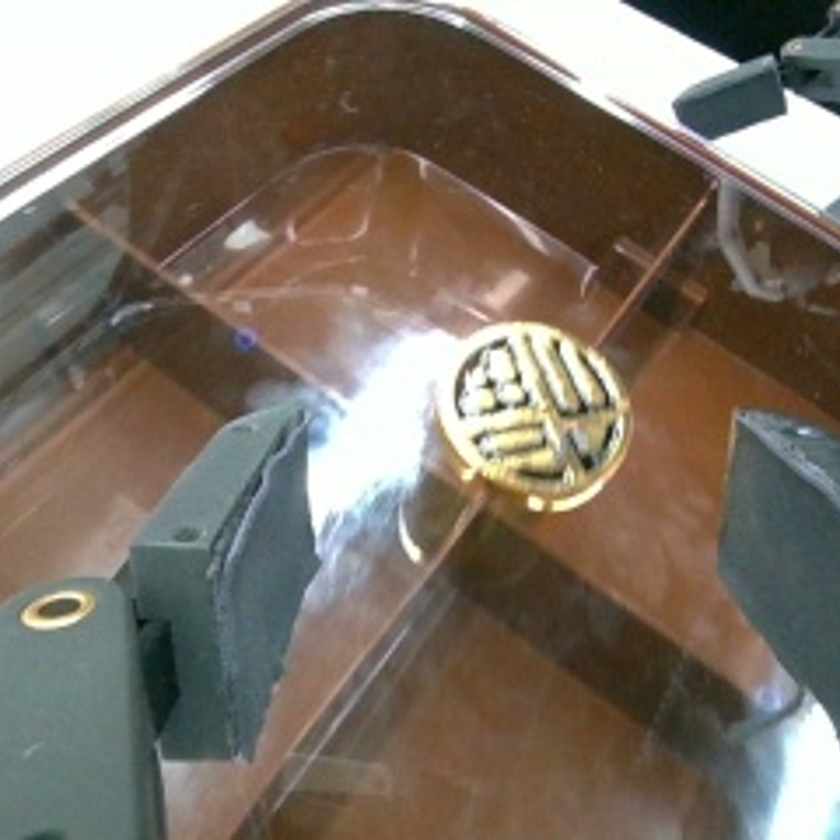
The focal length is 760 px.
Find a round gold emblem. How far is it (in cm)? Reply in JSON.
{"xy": [533, 418], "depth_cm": 12.1}
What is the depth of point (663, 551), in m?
0.21
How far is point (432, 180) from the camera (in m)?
0.27
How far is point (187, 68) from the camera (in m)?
0.20
